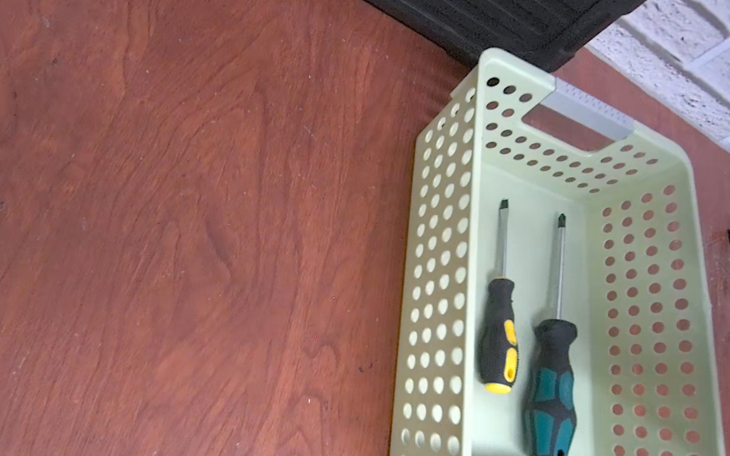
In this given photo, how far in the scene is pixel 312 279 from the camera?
279 millimetres

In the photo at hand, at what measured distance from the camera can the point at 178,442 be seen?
20.8cm

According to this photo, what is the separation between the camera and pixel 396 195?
336mm

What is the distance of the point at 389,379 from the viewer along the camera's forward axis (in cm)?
28.3

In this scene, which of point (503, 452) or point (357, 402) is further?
point (503, 452)

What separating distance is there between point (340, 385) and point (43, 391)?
6.84 inches

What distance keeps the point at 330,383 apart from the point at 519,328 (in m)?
0.17

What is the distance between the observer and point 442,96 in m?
0.39

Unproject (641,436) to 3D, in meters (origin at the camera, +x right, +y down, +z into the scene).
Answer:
(0.206, 0.149, 0.328)

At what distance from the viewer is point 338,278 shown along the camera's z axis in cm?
28.9

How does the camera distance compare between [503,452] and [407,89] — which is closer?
[503,452]

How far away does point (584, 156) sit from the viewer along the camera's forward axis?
1.253ft

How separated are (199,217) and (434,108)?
227 mm

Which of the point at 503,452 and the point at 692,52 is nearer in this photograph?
the point at 503,452

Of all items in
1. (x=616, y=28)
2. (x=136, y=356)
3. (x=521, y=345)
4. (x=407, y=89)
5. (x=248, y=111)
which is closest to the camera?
(x=136, y=356)

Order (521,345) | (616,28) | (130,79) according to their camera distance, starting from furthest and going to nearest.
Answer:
(616,28) > (521,345) > (130,79)

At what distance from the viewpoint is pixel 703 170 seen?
1.888ft

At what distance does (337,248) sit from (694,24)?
0.51m

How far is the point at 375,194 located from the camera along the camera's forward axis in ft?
1.07

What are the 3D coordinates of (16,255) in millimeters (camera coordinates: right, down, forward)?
(-192, 13, 198)

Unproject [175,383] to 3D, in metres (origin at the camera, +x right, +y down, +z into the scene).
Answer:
(-0.111, 0.085, 0.217)

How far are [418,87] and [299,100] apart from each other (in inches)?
4.57

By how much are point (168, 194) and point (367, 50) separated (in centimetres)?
20.8
